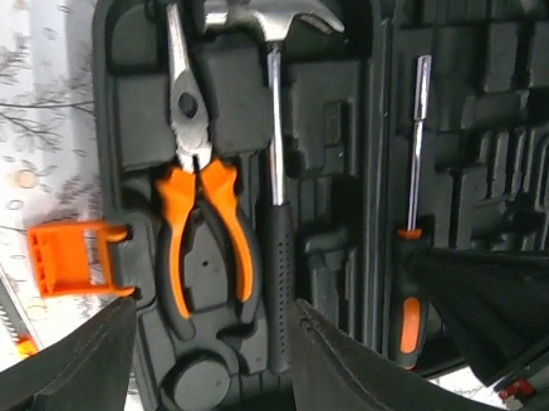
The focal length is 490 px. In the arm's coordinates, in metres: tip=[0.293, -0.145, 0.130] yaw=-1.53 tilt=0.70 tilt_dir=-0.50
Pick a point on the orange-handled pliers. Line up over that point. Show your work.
Orange-handled pliers: at (216, 176)
Spot straight below the gripper: (136, 234)
Gap right in the picture ≈ 0.043 m
Gap up in the picture ≈ 0.023 m
Picture right, in the arm's axes = (cos(yaw), sin(yaw)) = (cos(-1.53), sin(-1.53)) = (0.041, -0.999)
Picture up, in the arm's axes = (-sin(yaw), cos(yaw)) = (0.999, 0.041)
Move = gap right × picture right + gap up × picture up = 0.043 × (0.041, -0.999) + 0.023 × (0.999, 0.041) = (0.025, -0.042) m
Target = tip + move = (0.293, -0.145) + (0.025, -0.042) = (0.318, -0.187) m
Distance to move = √(0.025² + (-0.042)²) = 0.049 m
Lined up already (within 0.02 m)? 0.049 ≥ 0.02, so no
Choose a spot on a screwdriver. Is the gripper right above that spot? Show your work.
Screwdriver: at (410, 313)
Spot straight below the gripper: (136, 234)
Gap right in the picture ≈ 0.171 m
Gap up in the picture ≈ -0.069 m
Picture right, in the arm's axes = (cos(yaw), sin(yaw)) = (cos(-1.53), sin(-1.53)) = (0.041, -0.999)
Picture up, in the arm's axes = (-sin(yaw), cos(yaw)) = (0.999, 0.041)
Move = gap right × picture right + gap up × picture up = 0.171 × (0.041, -0.999) + (-0.069) × (0.999, 0.041) = (-0.062, -0.174) m
Target = tip + move = (0.293, -0.145) + (-0.062, -0.174) = (0.231, -0.319) m
Distance to move = √((-0.062)² + (-0.174)²) = 0.185 m
Lined up (within 0.02 m)? 0.185 ≥ 0.02, so no
